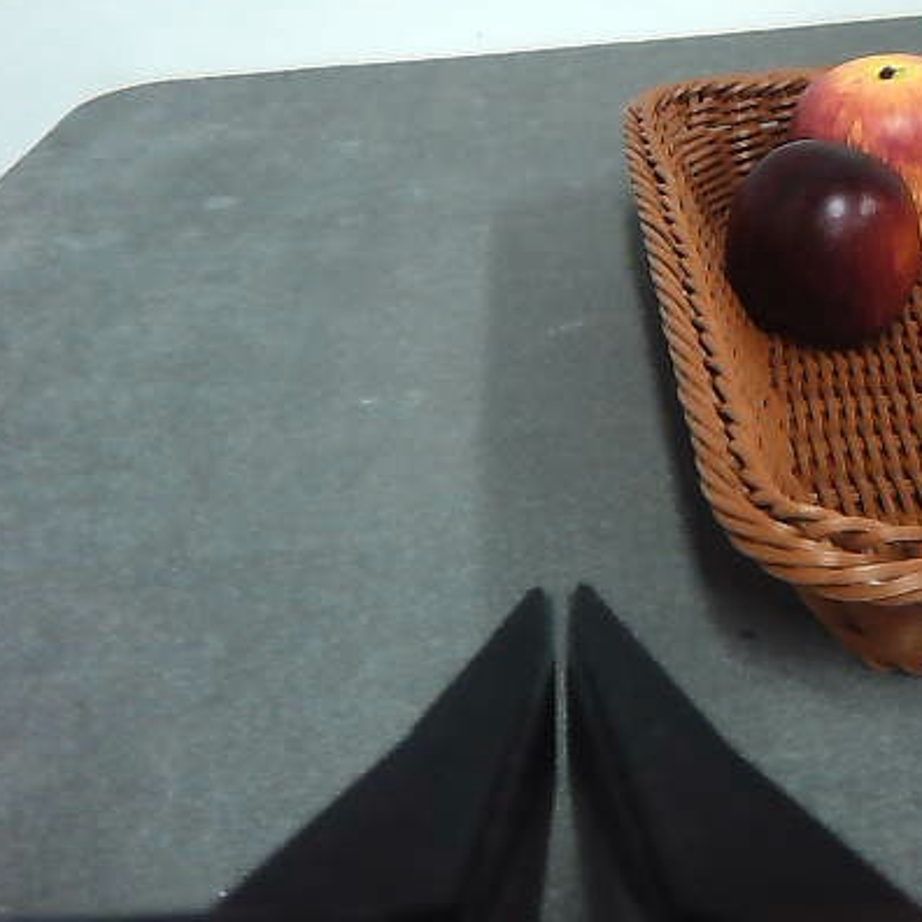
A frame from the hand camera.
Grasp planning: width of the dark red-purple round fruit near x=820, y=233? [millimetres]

62 millimetres

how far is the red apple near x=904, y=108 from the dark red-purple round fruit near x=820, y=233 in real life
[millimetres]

71 millimetres

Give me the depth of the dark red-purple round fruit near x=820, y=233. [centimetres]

32.8 centimetres

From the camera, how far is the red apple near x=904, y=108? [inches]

14.4 inches

